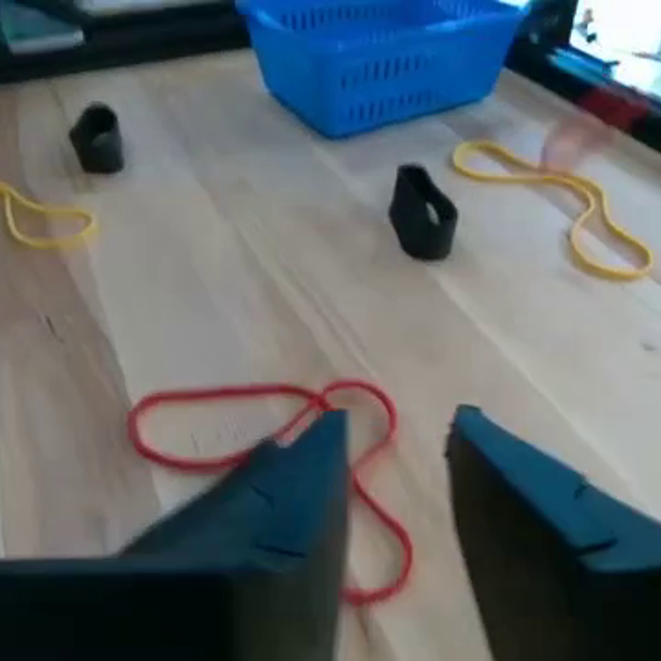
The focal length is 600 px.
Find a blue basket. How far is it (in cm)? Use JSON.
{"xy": [371, 63], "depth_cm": 32.9}
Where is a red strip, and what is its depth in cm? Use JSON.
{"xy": [204, 465], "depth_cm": 19.0}
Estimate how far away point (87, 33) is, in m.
0.437
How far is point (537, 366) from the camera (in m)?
0.225
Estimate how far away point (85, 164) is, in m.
0.323
